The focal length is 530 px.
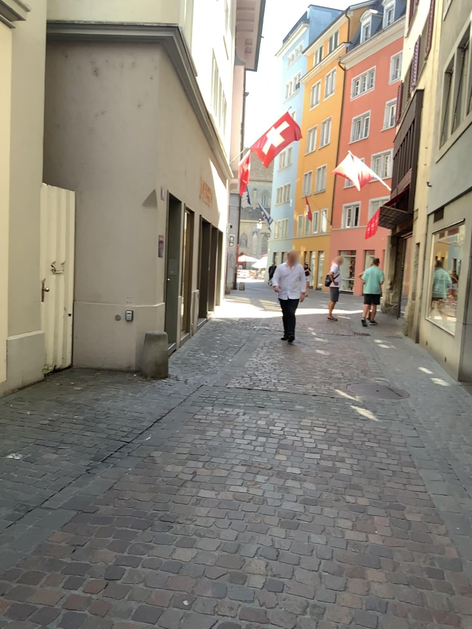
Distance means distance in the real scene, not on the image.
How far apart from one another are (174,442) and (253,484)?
96cm

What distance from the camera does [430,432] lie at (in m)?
4.80

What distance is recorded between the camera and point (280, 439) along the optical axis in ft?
14.1

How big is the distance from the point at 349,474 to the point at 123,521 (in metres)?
1.62

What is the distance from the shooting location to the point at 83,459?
368cm

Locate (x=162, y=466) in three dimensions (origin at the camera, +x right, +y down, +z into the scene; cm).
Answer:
(-51, 106, 361)

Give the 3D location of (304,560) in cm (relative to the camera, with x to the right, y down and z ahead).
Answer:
(33, 119, 254)

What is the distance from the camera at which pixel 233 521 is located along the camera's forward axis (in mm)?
2869

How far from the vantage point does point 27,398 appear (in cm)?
492

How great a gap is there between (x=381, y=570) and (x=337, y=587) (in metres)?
0.29

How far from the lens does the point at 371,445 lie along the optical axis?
4316 millimetres

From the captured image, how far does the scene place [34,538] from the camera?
8.65ft

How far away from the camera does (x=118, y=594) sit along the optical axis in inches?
86.9

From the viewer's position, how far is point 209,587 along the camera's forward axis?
2.28 m

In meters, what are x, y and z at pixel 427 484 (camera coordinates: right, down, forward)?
(1.31, 1.17, 3.60)
